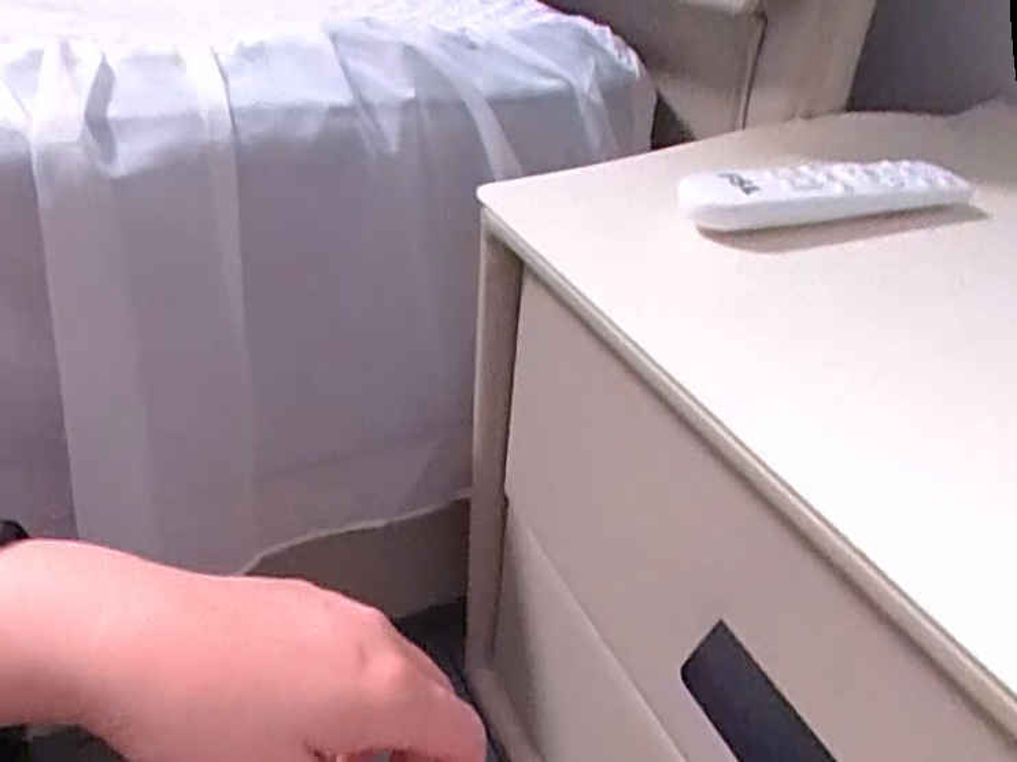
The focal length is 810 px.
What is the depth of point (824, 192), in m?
0.355
